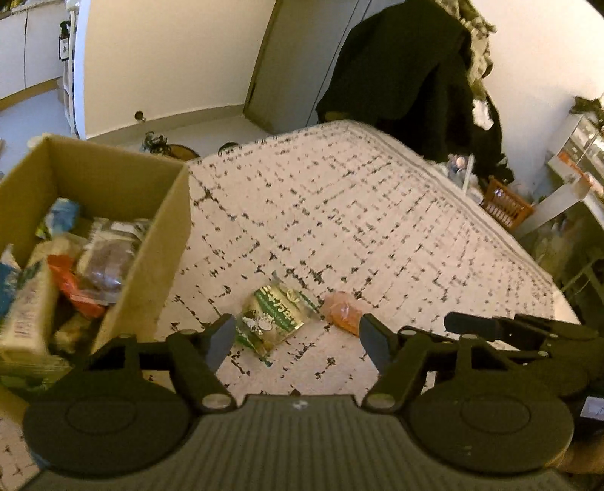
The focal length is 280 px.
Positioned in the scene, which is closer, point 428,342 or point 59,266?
point 428,342

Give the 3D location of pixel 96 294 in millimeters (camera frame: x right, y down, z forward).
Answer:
(-134, 28, 149)

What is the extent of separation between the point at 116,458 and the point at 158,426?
1.3 centimetres

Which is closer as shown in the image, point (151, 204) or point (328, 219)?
point (151, 204)

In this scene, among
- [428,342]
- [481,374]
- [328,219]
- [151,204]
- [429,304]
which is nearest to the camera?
[481,374]

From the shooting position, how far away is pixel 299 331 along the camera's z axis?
229mm

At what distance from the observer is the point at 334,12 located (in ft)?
2.875

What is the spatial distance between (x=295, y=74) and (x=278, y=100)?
0.586ft

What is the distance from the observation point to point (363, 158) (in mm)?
447

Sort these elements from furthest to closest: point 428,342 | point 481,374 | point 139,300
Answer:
point 139,300
point 428,342
point 481,374

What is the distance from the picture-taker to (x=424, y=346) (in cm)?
8.4

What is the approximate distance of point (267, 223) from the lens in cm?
30.0

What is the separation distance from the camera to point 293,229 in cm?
30.2

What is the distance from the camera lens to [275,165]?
1.200 ft

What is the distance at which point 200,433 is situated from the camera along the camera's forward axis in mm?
47

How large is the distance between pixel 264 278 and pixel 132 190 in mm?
139

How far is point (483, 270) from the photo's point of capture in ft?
1.187

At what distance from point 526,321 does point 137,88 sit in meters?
1.334

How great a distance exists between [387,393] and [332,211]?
0.956ft

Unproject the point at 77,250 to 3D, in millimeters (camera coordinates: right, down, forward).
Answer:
(-182, -1, 177)

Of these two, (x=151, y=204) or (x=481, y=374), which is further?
(x=151, y=204)

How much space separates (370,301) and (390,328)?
0.034 metres

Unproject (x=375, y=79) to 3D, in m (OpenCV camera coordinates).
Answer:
(0.161, -0.364, 0.502)
